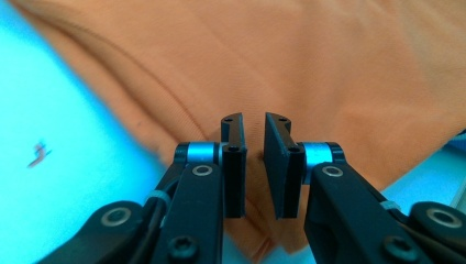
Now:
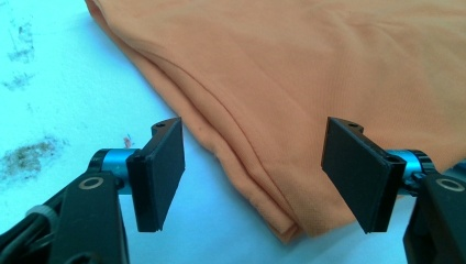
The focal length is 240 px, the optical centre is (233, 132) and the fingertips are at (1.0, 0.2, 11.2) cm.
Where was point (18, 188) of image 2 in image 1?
out of view
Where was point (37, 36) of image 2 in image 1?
out of view
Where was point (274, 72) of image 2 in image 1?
[232, 39]
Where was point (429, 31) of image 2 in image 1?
out of view
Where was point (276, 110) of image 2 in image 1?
[237, 90]
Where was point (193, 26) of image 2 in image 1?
out of view
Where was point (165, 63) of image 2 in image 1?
[85, 34]
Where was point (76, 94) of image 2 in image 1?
out of view
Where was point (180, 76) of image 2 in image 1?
[108, 52]
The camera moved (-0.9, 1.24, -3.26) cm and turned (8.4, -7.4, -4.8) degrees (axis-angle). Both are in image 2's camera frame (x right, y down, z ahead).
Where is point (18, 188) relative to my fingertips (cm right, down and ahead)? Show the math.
In image 1: out of view, so can't triangulate
Depth by eye ≈ 12.8 cm
Right of the camera ≈ -11.6 cm
Down from the camera ≈ 3.1 cm
From the fingertips = (right, down, depth) - fingertips = (-11.6, 3.1, 12.8) - (1.0, 0.2, 11.2) = (-12.6, 2.9, 1.6) cm
Is that point where the fingertips would close? no
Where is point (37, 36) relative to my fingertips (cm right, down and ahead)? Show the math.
In image 1: out of view, so can't triangulate
Depth by eye ≈ 21.1 cm
Right of the camera ≈ -17.4 cm
Down from the camera ≈ -8.5 cm
From the fingertips = (right, down, depth) - fingertips = (-17.4, -8.5, 21.1) - (1.0, 0.2, 11.2) = (-18.4, -8.7, 9.9) cm
Is that point where the fingertips would close? no
